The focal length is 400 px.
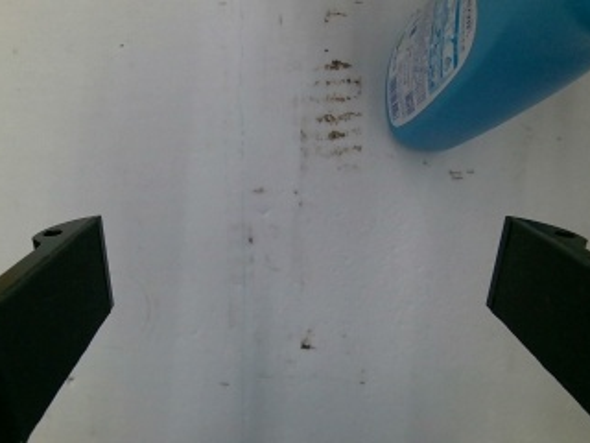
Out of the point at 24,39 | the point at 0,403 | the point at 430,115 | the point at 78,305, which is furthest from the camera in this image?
the point at 24,39

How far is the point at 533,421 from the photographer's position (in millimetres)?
265

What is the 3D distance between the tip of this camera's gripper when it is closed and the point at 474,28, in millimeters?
105

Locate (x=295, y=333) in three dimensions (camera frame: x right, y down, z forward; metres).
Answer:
(0.000, 0.071, 0.256)

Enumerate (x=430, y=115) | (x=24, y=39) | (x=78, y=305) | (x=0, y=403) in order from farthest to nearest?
1. (x=24, y=39)
2. (x=430, y=115)
3. (x=78, y=305)
4. (x=0, y=403)

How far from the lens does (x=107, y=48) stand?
0.253 metres

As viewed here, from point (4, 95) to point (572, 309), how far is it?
314 millimetres

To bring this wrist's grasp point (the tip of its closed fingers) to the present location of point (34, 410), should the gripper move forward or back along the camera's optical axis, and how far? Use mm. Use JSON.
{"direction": "back", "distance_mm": 49}

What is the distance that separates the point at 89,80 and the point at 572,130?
0.314 m

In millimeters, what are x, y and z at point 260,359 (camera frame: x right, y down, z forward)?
(-22, 88, 255)

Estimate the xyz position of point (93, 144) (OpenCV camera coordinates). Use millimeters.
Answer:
(-132, -50, 251)

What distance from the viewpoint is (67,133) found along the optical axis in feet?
0.821

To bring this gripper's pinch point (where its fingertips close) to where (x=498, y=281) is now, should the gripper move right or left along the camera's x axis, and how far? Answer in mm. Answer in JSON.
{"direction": "right", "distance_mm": 50}

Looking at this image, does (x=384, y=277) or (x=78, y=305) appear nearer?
(x=78, y=305)

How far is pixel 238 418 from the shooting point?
25.3 cm

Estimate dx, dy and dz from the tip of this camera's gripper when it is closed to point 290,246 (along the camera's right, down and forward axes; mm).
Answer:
(-4, 9, 143)

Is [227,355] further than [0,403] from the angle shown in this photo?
Yes

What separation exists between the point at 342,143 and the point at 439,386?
16.7 centimetres

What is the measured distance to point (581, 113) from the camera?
0.269 metres

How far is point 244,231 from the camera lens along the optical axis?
255 mm

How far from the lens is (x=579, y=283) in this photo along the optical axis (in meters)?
0.078

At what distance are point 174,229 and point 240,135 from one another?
0.074 metres

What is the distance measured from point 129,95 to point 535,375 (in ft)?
1.039

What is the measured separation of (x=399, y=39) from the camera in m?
0.263

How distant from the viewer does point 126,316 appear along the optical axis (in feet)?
0.821

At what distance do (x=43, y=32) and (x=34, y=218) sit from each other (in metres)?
0.124

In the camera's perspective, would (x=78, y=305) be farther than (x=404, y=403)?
No
